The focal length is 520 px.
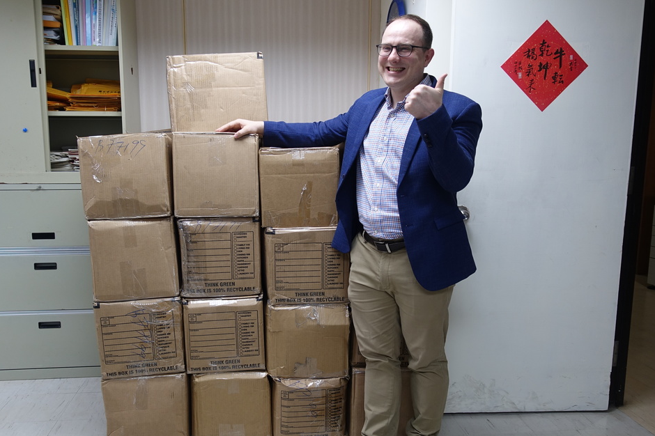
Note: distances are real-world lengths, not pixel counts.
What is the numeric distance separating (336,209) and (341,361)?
0.60 meters

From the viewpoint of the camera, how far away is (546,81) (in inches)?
85.8

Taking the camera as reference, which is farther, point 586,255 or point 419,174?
point 586,255

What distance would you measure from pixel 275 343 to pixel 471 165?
3.20 ft

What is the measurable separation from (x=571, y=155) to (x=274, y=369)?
1495mm

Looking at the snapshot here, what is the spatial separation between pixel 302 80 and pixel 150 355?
72.0 inches

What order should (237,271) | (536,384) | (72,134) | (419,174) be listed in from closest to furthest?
1. (419,174)
2. (237,271)
3. (536,384)
4. (72,134)

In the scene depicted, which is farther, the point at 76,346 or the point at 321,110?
the point at 321,110

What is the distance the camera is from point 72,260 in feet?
8.34

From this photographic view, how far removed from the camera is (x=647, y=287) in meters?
4.68

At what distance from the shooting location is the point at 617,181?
2.26 metres

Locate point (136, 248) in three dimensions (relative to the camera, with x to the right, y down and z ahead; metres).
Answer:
(-0.70, 0.11, 1.88)

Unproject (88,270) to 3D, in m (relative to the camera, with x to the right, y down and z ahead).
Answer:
(-1.20, 0.26, 2.55)

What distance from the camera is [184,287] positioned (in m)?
1.95

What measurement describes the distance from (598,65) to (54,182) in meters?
2.50

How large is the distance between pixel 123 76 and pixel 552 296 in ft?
7.41

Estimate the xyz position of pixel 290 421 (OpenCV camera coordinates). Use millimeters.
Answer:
(-144, 797, 2008)

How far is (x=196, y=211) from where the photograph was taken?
190 cm

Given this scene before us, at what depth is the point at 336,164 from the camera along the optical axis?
1944 mm

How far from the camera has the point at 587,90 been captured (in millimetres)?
2209

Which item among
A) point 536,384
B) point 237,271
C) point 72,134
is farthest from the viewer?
point 72,134

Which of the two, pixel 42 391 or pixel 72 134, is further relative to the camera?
pixel 72 134

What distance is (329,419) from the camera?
2032 millimetres
